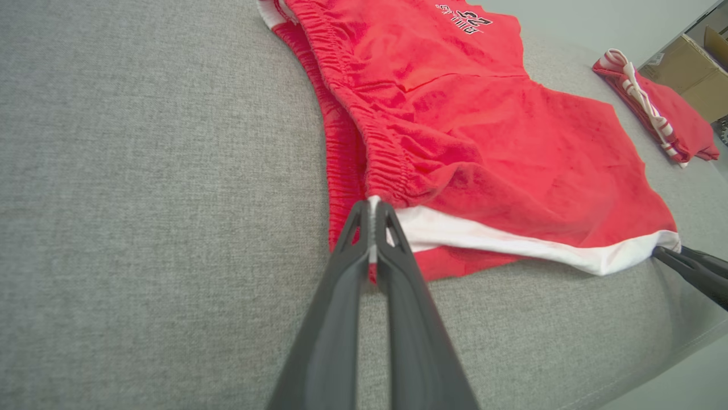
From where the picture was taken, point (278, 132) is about 14.3 centimeters away.
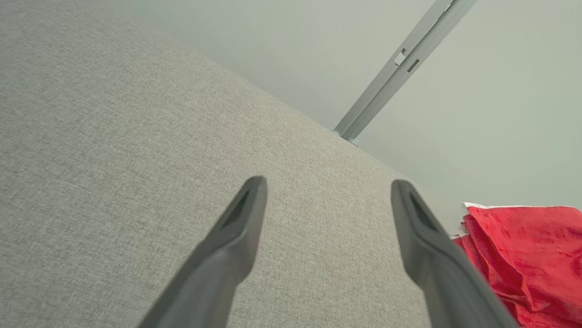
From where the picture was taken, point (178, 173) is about 23.7 centimeters away.
